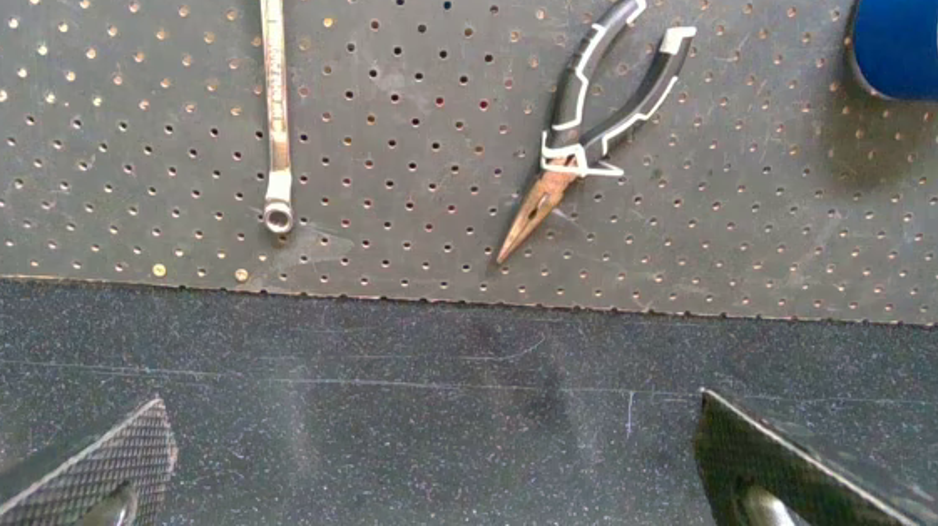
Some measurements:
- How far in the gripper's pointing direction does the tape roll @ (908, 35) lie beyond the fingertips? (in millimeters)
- 244 millimeters
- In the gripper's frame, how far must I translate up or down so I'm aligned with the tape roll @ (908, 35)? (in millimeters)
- up: 38 millimeters
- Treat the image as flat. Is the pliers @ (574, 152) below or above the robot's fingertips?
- above
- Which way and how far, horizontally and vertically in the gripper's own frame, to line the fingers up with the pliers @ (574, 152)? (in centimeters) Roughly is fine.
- right: 7 centimeters / down: 3 centimeters
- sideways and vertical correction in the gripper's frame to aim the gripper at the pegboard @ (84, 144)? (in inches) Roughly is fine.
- left: 8 inches / down: 1 inch
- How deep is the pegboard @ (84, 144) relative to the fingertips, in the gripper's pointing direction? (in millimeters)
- 221 millimeters
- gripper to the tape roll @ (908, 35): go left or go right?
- right
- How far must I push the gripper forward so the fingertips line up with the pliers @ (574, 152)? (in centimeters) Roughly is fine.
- 23 centimeters
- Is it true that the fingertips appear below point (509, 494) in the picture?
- no
